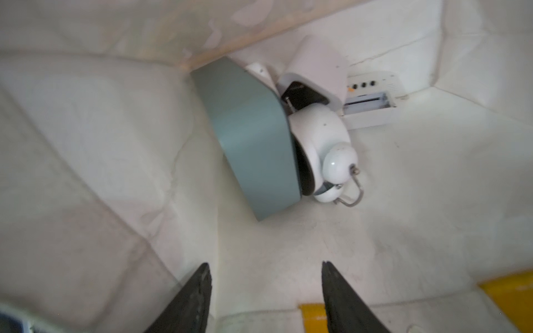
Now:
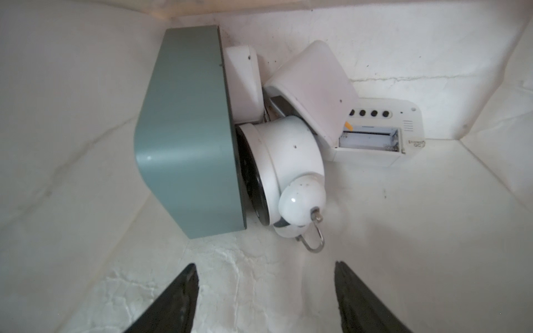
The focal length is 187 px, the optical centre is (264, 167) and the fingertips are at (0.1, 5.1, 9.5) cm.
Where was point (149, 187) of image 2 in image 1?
[230, 167]
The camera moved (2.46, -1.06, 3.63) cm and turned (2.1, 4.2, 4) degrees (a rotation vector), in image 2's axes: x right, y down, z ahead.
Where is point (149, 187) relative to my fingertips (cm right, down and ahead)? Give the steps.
Match in image 1: (230, 167)
Lens distortion: small
With the camera's turn undone = (230, 167) rotated by (-2.1, -4.2, -4) degrees = (216, 177)
Disparity in x = 216 - 149 = 67 px
Pixels from centre = 216 - 264 = -48 px
Depth = (focal length * move right - pixels from centre * move ahead) / disparity = (187 * 2.46 - (-48) * 3.63) / 67 = (460.02 - (-174.24)) / 67 = 634.26 / 67 = 9.5 cm
Right of the camera = (x - centre x) * depth / focal length = (149 - 264) * 9.5 / 187 = -5.8 cm
Down from the camera = (y - centre y) * depth / focal length = (187 - 167) * 9.5 / 187 = 1.0 cm
Offset = (right, down, depth) - fingertips = (-5.8, 1.0, 9.5) - (0.1, 5.1, 9.5) = (-5.9, -4.1, 0.0) cm
Between the fingers? no
